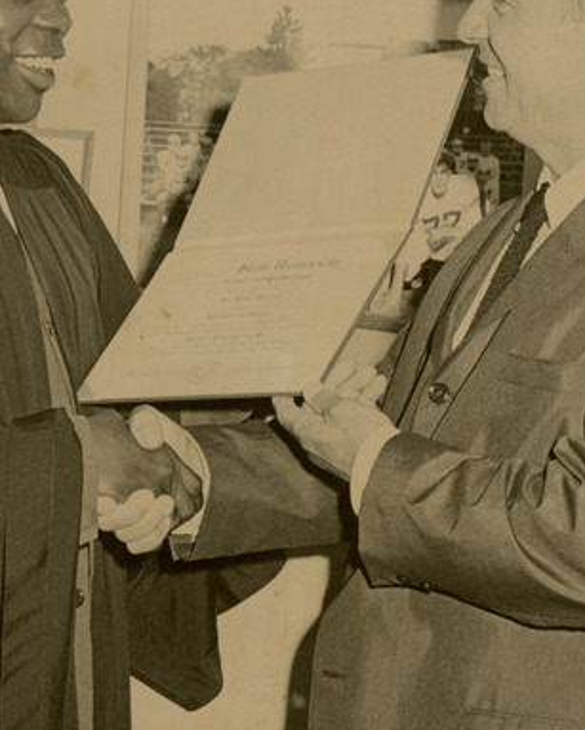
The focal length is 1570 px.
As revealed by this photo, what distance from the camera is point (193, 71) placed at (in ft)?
8.53

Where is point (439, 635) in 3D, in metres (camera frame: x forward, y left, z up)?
(2.15, -0.20, -0.37)

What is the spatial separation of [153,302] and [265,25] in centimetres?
53

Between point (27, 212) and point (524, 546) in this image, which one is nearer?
point (524, 546)

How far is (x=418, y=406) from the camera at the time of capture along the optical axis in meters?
2.27

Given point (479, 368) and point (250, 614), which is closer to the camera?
point (479, 368)

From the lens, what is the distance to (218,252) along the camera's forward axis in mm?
2338

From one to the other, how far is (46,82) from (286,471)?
0.71 meters

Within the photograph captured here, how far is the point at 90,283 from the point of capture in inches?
99.2

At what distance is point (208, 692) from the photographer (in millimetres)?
2626

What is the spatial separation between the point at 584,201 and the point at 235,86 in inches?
26.7

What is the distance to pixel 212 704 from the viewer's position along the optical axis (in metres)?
2.65

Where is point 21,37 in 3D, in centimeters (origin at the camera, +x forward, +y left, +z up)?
(241, 41, 49)

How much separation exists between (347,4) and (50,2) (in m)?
0.48

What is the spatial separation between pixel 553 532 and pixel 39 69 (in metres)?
1.08

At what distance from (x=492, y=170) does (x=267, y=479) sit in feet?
2.16

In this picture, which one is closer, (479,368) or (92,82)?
(479,368)

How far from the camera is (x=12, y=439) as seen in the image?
226cm

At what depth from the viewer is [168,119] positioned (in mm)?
2606

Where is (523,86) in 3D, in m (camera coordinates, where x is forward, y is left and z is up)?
(2.25, -0.32, 0.39)

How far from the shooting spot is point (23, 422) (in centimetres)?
229
